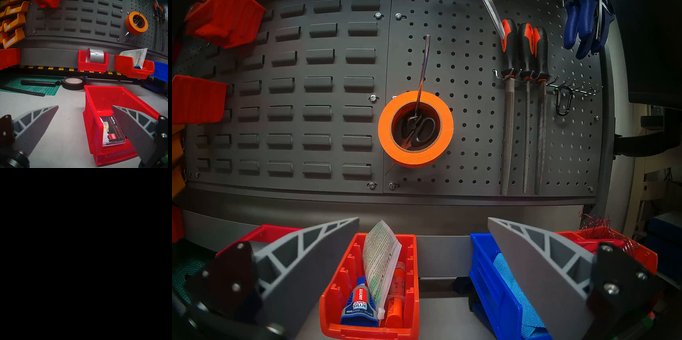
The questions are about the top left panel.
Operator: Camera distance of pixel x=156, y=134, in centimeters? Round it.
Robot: 5 centimeters
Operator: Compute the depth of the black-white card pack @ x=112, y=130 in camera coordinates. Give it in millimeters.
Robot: 147 millimeters
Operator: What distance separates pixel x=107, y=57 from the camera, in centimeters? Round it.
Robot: 28 centimeters
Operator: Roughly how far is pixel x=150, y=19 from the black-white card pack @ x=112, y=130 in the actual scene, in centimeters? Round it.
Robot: 61 centimeters
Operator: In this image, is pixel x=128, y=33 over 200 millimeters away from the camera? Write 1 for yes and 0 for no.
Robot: 1
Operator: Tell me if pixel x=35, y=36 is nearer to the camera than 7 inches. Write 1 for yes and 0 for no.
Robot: 0
